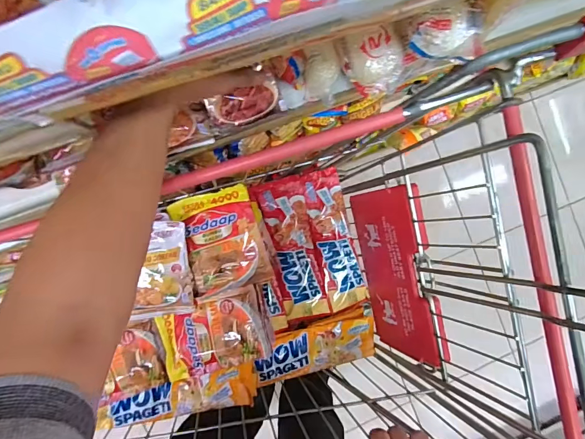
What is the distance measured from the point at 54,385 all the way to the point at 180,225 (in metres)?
0.328

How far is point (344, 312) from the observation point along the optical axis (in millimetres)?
641

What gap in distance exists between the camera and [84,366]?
0.744ft

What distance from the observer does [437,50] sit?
414 mm

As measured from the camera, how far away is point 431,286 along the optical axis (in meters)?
0.472

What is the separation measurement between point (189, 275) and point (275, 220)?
17.5 centimetres

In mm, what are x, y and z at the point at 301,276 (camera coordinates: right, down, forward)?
(18, 99, 629)

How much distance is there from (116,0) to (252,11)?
0.064 metres

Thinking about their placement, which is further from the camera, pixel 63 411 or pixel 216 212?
pixel 216 212

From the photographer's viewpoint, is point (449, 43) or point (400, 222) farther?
point (400, 222)

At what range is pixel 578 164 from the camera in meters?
1.199

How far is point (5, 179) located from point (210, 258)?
26.5 centimetres

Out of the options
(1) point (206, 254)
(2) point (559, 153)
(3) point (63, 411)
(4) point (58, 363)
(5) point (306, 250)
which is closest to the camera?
(3) point (63, 411)

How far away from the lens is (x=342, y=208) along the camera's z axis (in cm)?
63.5

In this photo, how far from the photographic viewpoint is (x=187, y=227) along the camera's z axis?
0.515m

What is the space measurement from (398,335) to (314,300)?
15.6cm

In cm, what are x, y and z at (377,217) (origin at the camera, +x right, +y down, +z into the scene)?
(13.2, -0.3, 54.5)

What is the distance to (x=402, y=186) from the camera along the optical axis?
0.470 meters

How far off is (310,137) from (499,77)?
18.1cm

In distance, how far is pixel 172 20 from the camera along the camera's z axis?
0.181 m

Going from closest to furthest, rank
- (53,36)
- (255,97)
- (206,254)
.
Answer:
1. (53,36)
2. (255,97)
3. (206,254)

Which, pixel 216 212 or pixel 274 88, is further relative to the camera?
pixel 216 212

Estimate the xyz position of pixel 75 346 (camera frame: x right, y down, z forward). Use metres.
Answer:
(-0.127, 0.075, 0.226)
